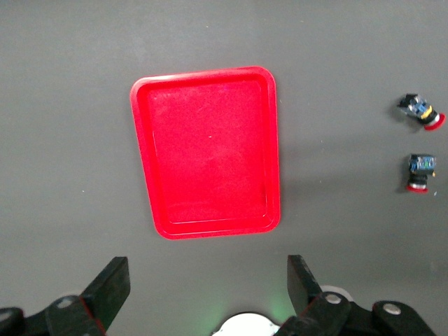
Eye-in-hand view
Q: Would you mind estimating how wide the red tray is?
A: 26.9 centimetres
